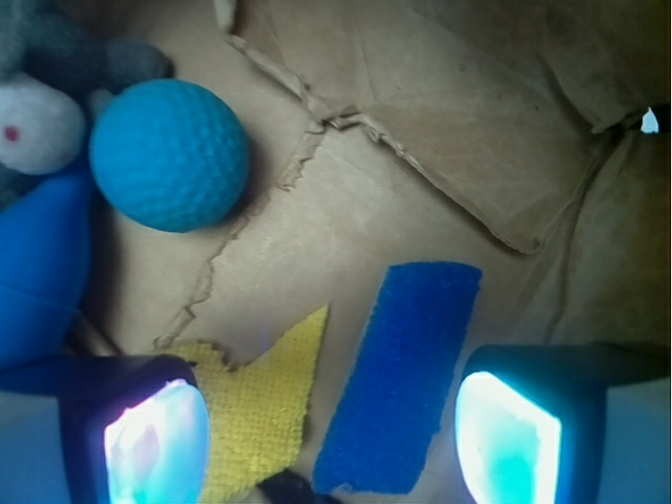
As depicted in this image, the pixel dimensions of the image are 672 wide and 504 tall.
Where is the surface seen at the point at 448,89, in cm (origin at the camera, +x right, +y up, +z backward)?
(4.4, 5.7, -11.5)

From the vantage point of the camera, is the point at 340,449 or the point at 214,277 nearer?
the point at 340,449

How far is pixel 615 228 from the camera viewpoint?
100 mm

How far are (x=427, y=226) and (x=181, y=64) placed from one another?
0.102m

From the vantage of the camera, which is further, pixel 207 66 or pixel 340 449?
pixel 207 66

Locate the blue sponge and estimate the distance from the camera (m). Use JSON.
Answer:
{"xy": [400, 374], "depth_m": 0.092}

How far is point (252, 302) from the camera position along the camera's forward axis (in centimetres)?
11.3

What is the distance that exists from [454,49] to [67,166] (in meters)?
0.130

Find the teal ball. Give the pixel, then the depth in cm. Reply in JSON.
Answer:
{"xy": [168, 155], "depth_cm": 7.9}

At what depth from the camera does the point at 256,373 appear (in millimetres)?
108

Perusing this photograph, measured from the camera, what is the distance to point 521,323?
11.2 centimetres

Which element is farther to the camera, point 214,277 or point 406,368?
point 214,277

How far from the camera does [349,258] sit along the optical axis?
11.3cm

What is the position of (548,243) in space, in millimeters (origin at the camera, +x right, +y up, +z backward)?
(76, 5, -111)

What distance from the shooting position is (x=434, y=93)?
115 mm

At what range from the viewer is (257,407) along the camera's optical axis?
10.5 cm

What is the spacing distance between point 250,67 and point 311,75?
0.89 inches

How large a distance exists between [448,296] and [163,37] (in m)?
0.130

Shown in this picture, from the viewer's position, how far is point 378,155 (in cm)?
11.4

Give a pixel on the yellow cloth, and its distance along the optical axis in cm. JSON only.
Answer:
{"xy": [263, 411], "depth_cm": 10.5}
